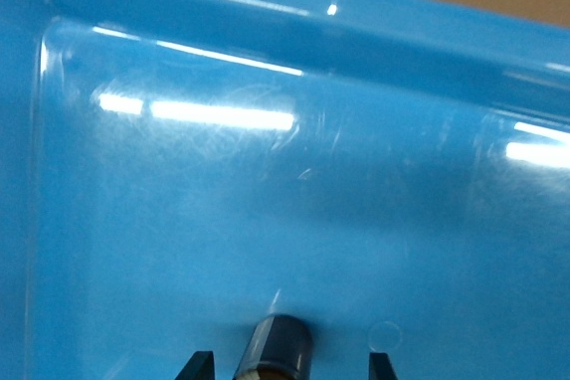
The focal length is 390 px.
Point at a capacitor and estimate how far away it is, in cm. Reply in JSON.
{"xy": [273, 375], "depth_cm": 14.0}
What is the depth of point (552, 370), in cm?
18.3
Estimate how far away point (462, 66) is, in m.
0.136
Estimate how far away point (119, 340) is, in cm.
18.9
